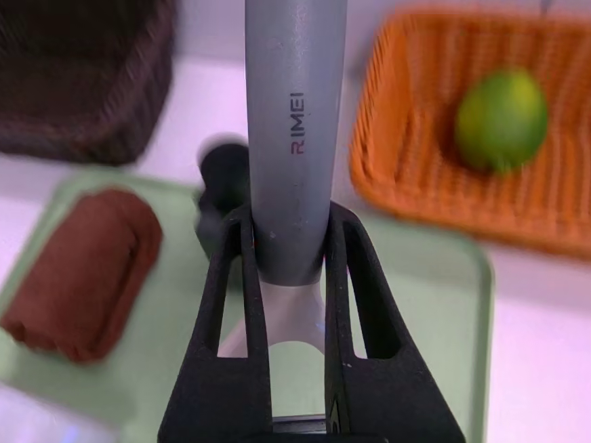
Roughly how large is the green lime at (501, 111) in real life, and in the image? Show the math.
Physical span ~ 8.0 cm
Endpoints: (501, 70), (501, 173)
Apparent span = 173 - 70 = 103 px
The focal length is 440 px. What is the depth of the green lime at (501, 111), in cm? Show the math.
Distance from the camera = focal length * physical span / apparent span = 440 * 8.0 / 103 = 34.2 cm
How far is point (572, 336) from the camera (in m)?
0.31
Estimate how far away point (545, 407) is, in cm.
29.4
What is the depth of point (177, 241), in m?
0.39
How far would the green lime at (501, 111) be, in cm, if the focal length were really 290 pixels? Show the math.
Distance from the camera = focal length * physical span / apparent span = 290 * 8.0 / 103 = 22.5 cm
